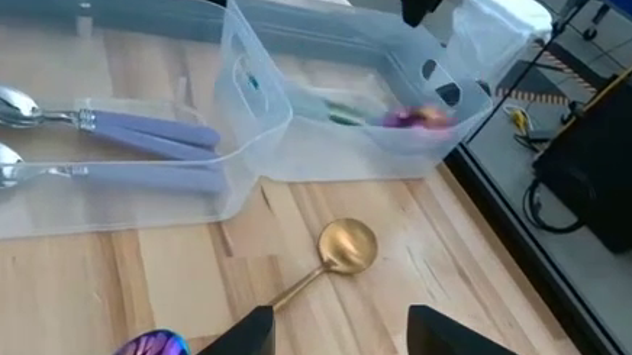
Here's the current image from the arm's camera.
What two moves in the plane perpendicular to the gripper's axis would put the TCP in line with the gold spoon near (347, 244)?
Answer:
2 centimetres right and 6 centimetres down.
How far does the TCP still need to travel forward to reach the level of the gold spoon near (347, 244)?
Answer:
Roughly 20 centimetres.
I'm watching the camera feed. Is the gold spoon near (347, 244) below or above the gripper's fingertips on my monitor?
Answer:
Above.
